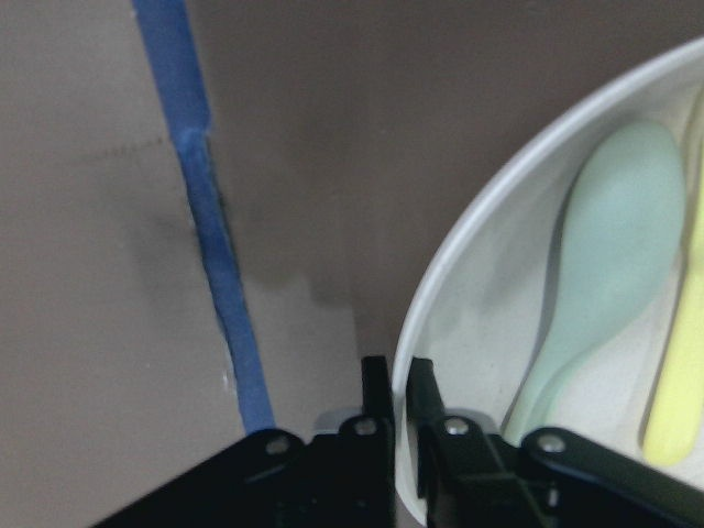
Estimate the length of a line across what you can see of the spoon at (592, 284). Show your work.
Real span: about 3.2 cm
Opposite edges: (557, 275), (649, 301)
Span in pixels = sqrt((649 - 557)^2 + (301 - 275)^2) = 96 px
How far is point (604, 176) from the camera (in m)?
0.144
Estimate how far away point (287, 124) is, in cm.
12.2
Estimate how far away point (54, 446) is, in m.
0.159
